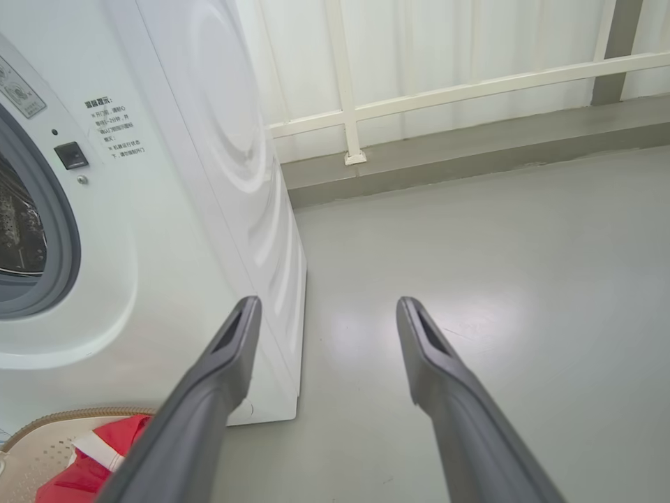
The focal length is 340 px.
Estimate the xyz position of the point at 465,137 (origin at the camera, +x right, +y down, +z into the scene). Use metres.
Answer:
(0.422, -0.376, 1.145)

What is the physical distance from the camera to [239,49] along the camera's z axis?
1.658 feet

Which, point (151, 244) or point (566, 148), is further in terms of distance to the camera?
point (566, 148)

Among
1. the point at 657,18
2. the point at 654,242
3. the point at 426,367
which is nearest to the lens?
the point at 426,367

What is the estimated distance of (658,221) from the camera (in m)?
0.741

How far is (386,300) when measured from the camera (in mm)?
714

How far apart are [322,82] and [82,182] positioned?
900 mm

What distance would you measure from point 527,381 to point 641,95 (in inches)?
46.90

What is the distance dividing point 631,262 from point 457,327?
368 mm

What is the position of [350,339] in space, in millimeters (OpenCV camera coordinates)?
(26, 165, 649)

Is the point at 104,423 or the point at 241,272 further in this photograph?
the point at 104,423

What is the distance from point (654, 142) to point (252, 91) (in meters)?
1.138

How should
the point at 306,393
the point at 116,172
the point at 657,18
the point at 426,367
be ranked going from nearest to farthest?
the point at 426,367 → the point at 116,172 → the point at 306,393 → the point at 657,18

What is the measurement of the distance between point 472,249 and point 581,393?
365mm

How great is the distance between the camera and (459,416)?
0.214 feet

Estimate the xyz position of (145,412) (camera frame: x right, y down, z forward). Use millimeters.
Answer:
(-252, 213, 434)

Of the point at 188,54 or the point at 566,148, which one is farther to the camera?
the point at 566,148

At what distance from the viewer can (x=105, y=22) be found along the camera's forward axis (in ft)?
0.709

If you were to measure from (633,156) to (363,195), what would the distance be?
2.490ft

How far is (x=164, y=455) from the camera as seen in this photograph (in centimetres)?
5.5

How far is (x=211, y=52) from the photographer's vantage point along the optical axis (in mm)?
380

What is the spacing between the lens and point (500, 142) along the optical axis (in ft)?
3.495

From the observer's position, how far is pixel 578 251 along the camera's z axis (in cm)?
72.1
